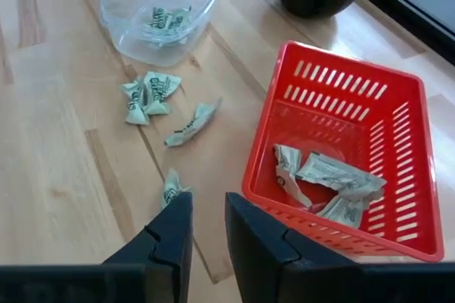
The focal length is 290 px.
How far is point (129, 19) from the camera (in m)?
0.32
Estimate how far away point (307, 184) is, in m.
0.23
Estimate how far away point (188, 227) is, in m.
0.08
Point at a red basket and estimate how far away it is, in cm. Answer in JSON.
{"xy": [344, 111], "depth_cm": 26.4}
